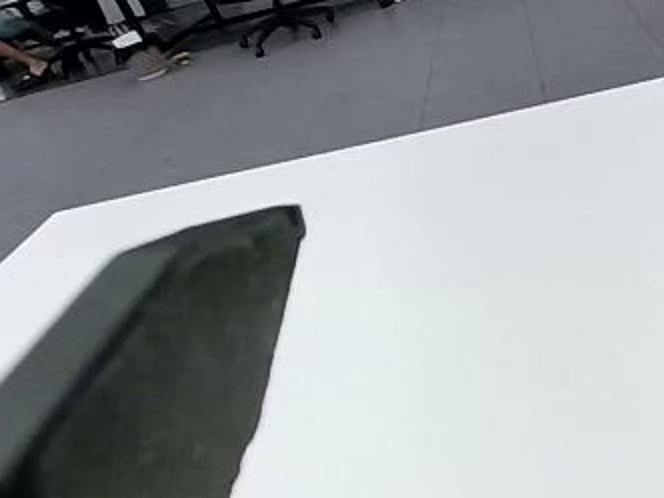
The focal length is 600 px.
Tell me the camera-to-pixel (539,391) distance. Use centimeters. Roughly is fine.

27 cm

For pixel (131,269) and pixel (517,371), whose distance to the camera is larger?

pixel (517,371)

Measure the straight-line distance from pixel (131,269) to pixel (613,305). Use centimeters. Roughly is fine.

27 cm

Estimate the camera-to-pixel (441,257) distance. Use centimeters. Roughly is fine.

37 cm

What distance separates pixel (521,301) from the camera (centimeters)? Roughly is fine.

32 cm

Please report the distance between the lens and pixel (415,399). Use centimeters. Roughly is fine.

29 cm

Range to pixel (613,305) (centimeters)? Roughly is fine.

29 cm

